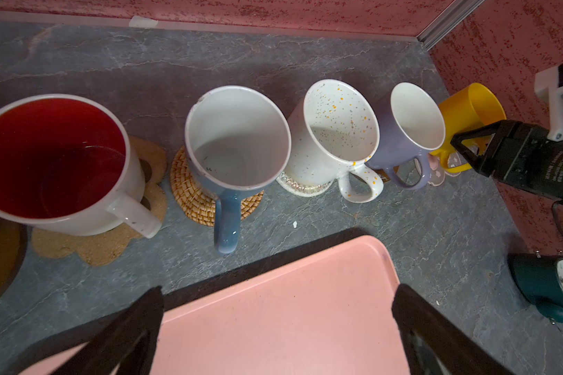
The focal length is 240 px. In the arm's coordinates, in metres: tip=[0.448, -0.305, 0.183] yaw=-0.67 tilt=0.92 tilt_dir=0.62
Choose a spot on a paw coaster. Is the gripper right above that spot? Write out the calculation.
Paw coaster: pixel (99, 244)
Going straight down, the gripper lands at: (220, 285)
Offset right in the picture ≈ -0.111 m
Offset up in the picture ≈ 0.034 m
Picture right, in the arm's axes = (cos(yaw), sin(yaw)) = (cos(-0.67), sin(-0.67)) = (0.784, -0.621)
Picture up, in the arm's axes = (-sin(yaw), cos(yaw)) = (0.621, 0.784)
Move = offset right · picture right + offset up · picture up = -0.111 · (0.784, -0.621) + 0.034 · (0.621, 0.784) = (-0.066, 0.096) m
Target = tip + move = (0.448, -0.305) + (-0.066, 0.096) = (0.382, -0.209) m
Distance to move = √((-0.066)² + 0.096²) = 0.116 m
Lined up (within 0.02 m)? 0.116 ≥ 0.02, so no
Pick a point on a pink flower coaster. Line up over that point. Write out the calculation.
Pink flower coaster: pixel (437, 175)
Going straight down, the gripper lands at: (220, 285)
Offset right in the picture ≈ 0.357 m
Offset up in the picture ≈ 0.154 m
Picture right, in the arm's axes = (cos(yaw), sin(yaw)) = (cos(-0.67), sin(-0.67)) = (0.784, -0.621)
Picture up, in the arm's axes = (-sin(yaw), cos(yaw)) = (0.621, 0.784)
Move = offset right · picture right + offset up · picture up = 0.357 · (0.784, -0.621) + 0.154 · (0.621, 0.784) = (0.376, -0.101) m
Target = tip + move = (0.448, -0.305) + (0.376, -0.101) = (0.824, -0.406) m
Distance to move = √(0.376² + (-0.101)²) = 0.389 m
Lined up before moving (within 0.02 m)? 0.389 ≥ 0.02, so no
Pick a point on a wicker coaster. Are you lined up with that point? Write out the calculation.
Wicker coaster: pixel (186, 193)
Going straight down, the gripper lands at: (220, 285)
Offset right in the picture ≈ -0.044 m
Offset up in the picture ≈ 0.085 m
Picture right, in the arm's axes = (cos(yaw), sin(yaw)) = (cos(-0.67), sin(-0.67)) = (0.784, -0.621)
Picture up, in the arm's axes = (-sin(yaw), cos(yaw)) = (0.621, 0.784)
Move = offset right · picture right + offset up · picture up = -0.044 · (0.784, -0.621) + 0.085 · (0.621, 0.784) = (0.018, 0.094) m
Target = tip + move = (0.448, -0.305) + (0.018, 0.094) = (0.466, -0.211) m
Distance to move = √(0.018² + 0.094²) = 0.096 m
Lined up (within 0.02 m)? 0.096 ≥ 0.02, so no
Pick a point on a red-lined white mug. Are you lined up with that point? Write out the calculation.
Red-lined white mug: pixel (49, 161)
Going straight down, the gripper lands at: (220, 285)
Offset right in the picture ≈ -0.160 m
Offset up in the picture ≈ 0.097 m
Picture right, in the arm's axes = (cos(yaw), sin(yaw)) = (cos(-0.67), sin(-0.67)) = (0.784, -0.621)
Picture up, in the arm's axes = (-sin(yaw), cos(yaw)) = (0.621, 0.784)
Move = offset right · picture right + offset up · picture up = -0.160 · (0.784, -0.621) + 0.097 · (0.621, 0.784) = (-0.065, 0.175) m
Target = tip + move = (0.448, -0.305) + (-0.065, 0.175) = (0.383, -0.130) m
Distance to move = √((-0.065)² + 0.175²) = 0.187 m
Lined up (within 0.02 m)? 0.187 ≥ 0.02, so no
